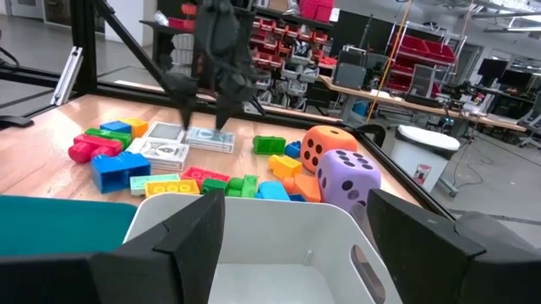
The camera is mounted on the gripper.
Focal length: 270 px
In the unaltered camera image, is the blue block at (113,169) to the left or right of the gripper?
Left
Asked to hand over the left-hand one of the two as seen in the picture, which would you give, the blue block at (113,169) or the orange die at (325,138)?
The blue block
